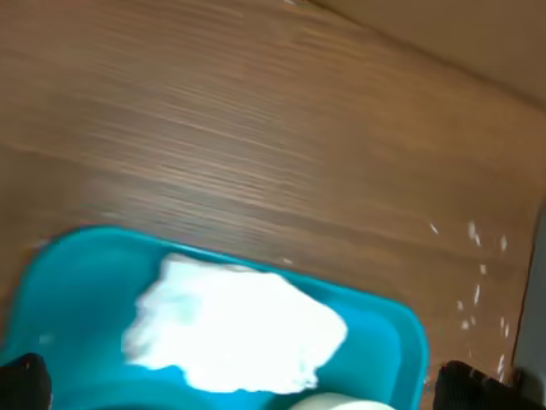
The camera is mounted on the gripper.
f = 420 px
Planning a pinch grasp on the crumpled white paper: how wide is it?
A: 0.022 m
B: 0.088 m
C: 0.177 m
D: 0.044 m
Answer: B
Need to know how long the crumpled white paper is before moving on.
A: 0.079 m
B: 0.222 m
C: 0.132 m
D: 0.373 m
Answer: C
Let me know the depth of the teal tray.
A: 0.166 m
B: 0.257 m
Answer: B
